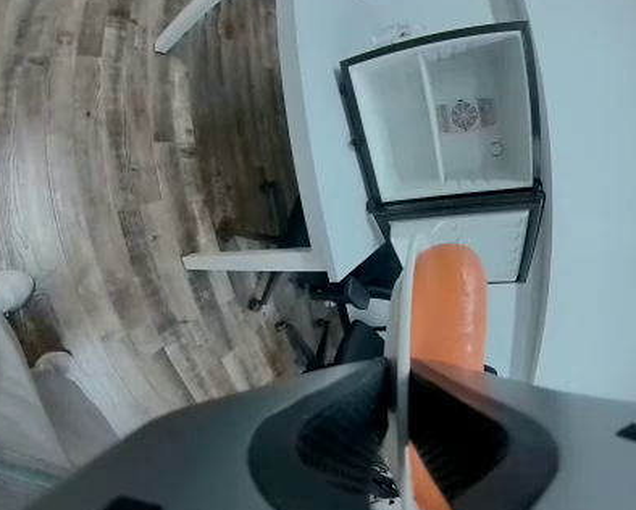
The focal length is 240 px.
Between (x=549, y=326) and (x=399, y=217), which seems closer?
(x=399, y=217)

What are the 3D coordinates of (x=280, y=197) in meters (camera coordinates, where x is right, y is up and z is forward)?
(-0.215, 0.312, 1.361)

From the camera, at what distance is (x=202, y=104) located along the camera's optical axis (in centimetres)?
102.4

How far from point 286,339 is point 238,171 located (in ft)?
3.132

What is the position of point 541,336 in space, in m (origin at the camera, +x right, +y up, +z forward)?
(1.289, -0.532, 1.027)

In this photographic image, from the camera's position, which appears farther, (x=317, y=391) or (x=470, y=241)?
(x=470, y=241)

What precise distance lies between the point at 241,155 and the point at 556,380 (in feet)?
7.883

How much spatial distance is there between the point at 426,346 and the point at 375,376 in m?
0.034

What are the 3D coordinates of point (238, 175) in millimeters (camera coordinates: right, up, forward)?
(-409, 389, 1215)

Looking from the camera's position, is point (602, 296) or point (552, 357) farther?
point (552, 357)

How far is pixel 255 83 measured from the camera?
4.058 feet

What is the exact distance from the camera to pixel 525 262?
584 mm

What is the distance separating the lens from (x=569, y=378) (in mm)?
989

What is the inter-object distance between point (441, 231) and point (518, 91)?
1.384 feet

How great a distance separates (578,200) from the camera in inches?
27.03

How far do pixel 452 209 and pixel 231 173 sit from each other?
1036mm

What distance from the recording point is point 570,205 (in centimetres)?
71.8

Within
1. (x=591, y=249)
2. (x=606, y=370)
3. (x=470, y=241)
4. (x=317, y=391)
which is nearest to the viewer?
(x=317, y=391)

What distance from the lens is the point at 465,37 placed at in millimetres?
345

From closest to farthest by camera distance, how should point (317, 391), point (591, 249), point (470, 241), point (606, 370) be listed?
point (317, 391) → point (470, 241) → point (591, 249) → point (606, 370)

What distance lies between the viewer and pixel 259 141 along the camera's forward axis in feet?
4.272

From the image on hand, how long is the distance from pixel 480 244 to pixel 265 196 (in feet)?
3.635

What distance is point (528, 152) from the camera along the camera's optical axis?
0.404 meters
